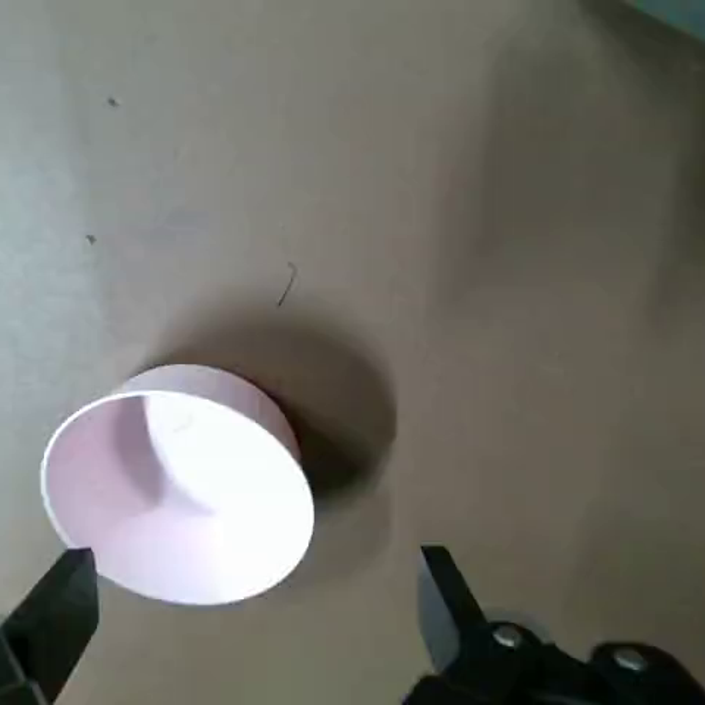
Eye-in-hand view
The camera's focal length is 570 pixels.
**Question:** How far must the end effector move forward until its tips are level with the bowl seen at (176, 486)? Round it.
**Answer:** 14 centimeters.

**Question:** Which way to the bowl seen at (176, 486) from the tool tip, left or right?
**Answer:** Left.

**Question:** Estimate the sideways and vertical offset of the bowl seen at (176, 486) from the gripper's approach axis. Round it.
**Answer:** Left 5 centimeters, then down 3 centimeters.

